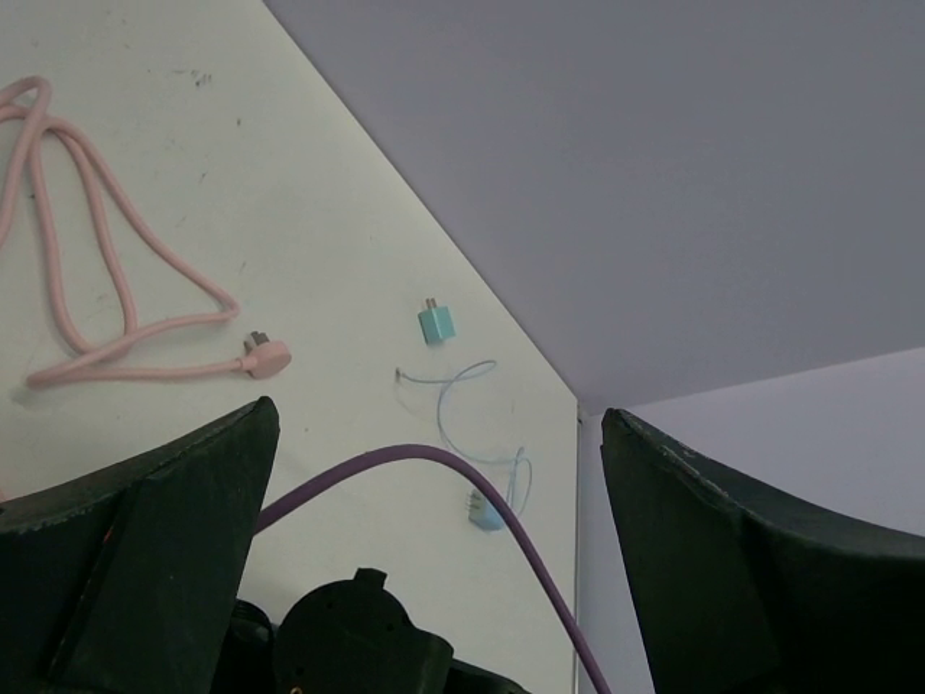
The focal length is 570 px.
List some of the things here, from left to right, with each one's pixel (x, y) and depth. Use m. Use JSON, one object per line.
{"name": "pink power cord", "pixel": [26, 100], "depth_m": 0.395}
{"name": "light blue charger", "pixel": [437, 323], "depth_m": 0.734}
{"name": "light blue cable", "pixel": [479, 369], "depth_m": 0.841}

